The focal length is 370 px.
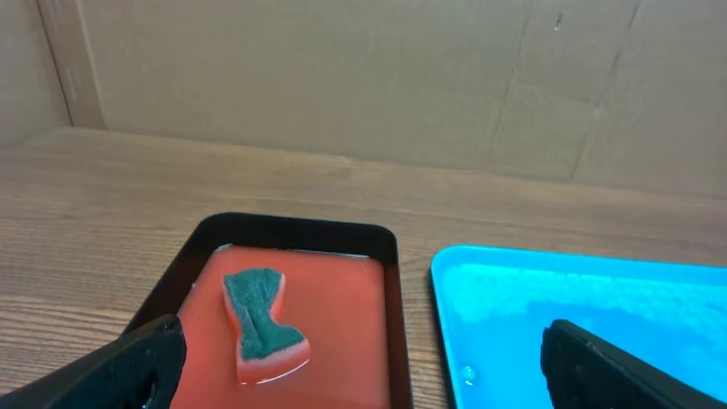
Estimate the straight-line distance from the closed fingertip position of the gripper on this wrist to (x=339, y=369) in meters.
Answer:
0.19

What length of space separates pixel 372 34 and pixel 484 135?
23.5 cm

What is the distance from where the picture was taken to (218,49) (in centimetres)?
55.9

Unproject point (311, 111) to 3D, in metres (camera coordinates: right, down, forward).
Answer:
(-0.087, -0.152, 0.595)

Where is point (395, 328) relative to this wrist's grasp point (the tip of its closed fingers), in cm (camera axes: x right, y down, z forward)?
(2.4, 6.0, 18.5)

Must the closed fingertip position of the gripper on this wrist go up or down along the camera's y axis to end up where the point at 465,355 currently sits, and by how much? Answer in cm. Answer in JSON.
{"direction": "down", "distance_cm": 8.4}

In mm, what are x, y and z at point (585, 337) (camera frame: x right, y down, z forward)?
(48, 29, 80)

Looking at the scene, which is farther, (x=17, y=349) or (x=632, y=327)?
(x=632, y=327)

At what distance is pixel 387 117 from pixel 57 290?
1.514ft

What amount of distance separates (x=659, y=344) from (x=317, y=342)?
0.29 m

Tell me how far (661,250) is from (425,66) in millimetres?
394

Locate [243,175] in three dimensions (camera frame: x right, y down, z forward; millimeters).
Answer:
(-175, -44, 528)

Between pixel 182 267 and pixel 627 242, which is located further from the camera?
pixel 627 242

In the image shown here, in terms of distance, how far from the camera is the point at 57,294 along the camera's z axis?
0.31 meters

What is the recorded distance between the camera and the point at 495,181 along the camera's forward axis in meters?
0.58

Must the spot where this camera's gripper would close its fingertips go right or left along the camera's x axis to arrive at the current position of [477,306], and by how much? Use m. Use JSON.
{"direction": "right", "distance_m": 0.104}

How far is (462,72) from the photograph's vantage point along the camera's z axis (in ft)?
1.80

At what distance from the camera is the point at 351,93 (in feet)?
1.89

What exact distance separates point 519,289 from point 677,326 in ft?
0.46

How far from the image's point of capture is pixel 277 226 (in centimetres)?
36.6

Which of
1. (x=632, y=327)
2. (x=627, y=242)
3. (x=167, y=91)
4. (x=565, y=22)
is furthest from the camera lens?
(x=167, y=91)

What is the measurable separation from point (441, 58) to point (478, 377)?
439mm

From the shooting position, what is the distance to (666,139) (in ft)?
1.89

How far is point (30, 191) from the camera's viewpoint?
0.44 m

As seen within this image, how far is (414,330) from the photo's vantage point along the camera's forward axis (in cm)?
31.1

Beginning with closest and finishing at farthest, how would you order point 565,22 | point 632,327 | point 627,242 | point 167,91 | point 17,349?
point 17,349 → point 632,327 → point 627,242 → point 565,22 → point 167,91

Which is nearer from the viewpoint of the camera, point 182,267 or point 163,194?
point 182,267
